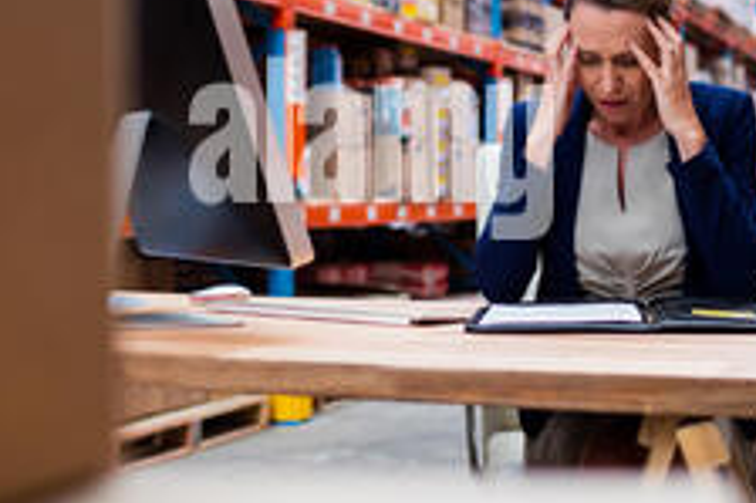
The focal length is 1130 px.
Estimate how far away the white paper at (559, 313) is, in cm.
152.5
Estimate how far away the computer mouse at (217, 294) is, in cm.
181.2
